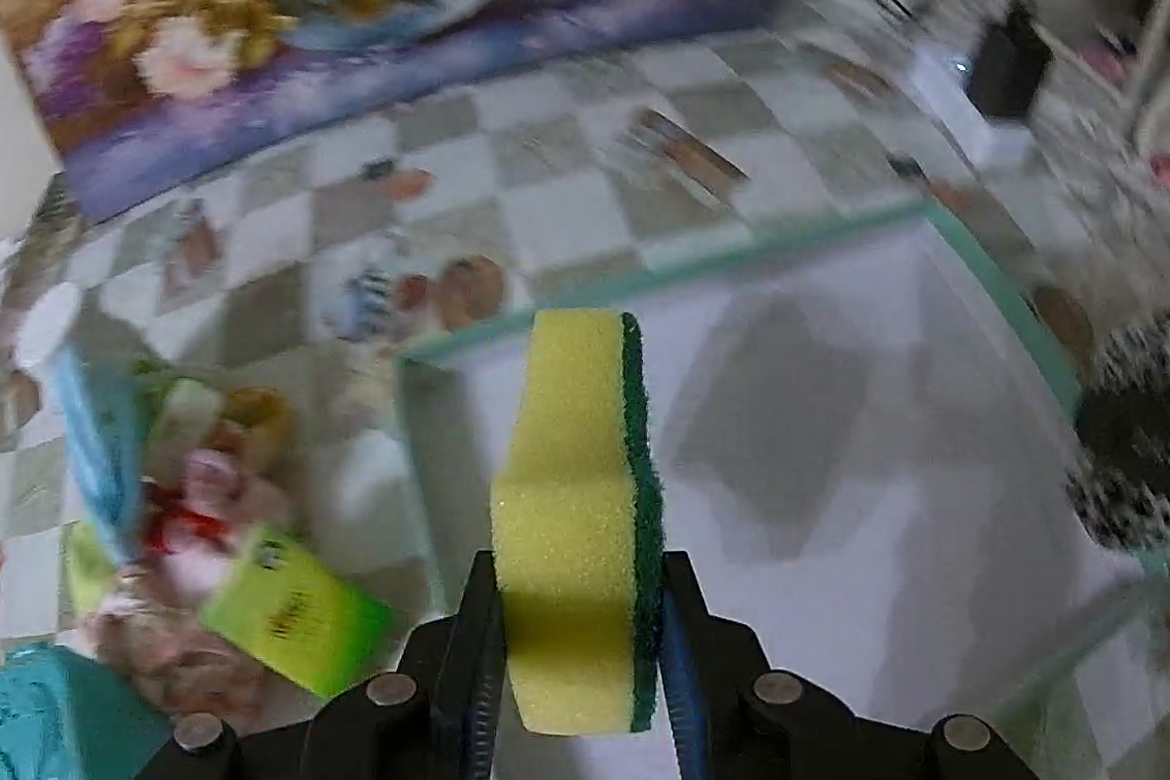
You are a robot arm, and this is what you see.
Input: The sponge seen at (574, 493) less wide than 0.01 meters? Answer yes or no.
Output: No
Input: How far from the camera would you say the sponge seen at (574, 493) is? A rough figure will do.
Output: Around 4 inches
